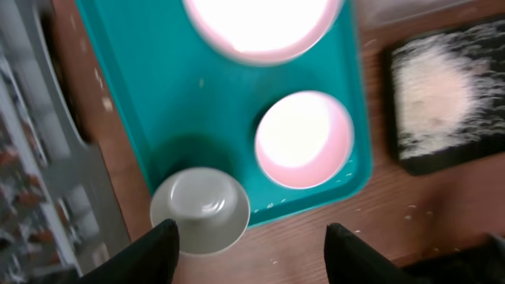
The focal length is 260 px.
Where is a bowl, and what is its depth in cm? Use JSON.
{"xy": [304, 141], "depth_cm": 34.5}
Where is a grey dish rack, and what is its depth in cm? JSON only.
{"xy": [76, 212], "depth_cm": 26.3}
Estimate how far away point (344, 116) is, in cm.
30.8
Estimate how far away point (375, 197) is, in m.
0.397
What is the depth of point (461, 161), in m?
0.395
